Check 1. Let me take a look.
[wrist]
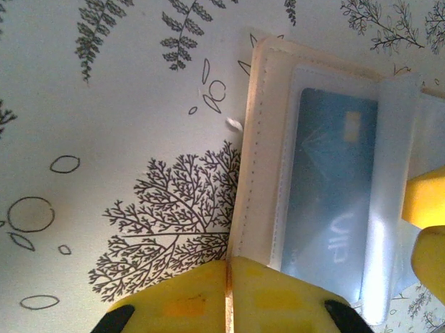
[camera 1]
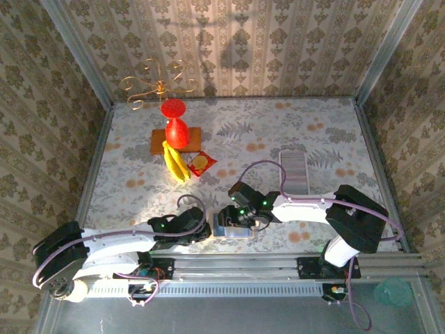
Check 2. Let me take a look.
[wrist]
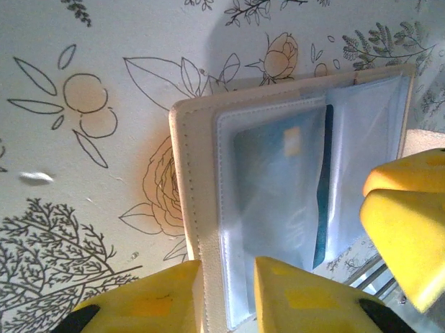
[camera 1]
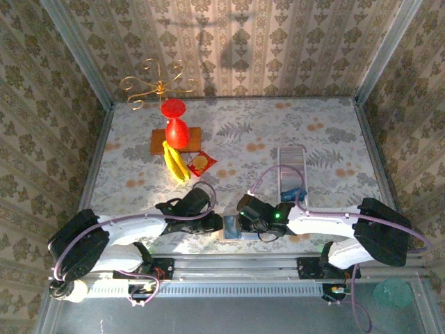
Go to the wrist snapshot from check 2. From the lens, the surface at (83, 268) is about 84 millimetres away.
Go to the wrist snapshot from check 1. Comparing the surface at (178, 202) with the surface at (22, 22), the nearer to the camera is the surface at (22, 22).
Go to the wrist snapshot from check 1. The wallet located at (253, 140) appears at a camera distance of 90 millimetres.
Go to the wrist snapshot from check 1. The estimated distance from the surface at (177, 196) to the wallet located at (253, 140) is 30 millimetres.
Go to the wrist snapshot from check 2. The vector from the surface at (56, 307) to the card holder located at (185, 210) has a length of 47 millimetres.
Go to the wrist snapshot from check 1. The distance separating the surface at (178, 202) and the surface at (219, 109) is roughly 30 millimetres.
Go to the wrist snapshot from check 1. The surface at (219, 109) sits 85 millimetres from the camera.
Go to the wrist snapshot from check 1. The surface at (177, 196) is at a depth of 82 millimetres.
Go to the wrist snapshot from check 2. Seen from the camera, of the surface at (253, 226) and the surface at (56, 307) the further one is the surface at (253, 226).
